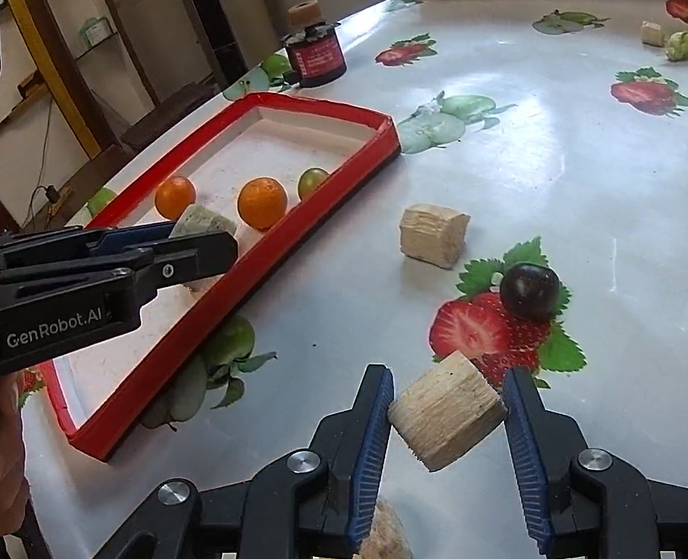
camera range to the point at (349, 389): 20.4 centimeters.
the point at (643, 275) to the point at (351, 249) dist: 16.5 centimeters.
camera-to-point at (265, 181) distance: 28.8 centimeters.
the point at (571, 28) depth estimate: 38.3 centimeters.
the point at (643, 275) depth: 18.2 centimeters.
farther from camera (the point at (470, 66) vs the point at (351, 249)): The point at (470, 66).
